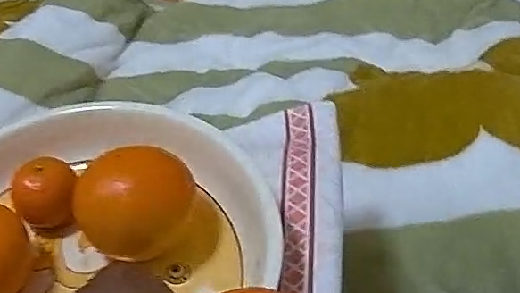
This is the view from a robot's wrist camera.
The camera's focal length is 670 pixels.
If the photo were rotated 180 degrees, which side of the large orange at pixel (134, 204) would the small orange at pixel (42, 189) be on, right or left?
Right.
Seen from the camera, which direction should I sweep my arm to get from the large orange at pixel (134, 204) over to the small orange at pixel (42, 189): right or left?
Left.
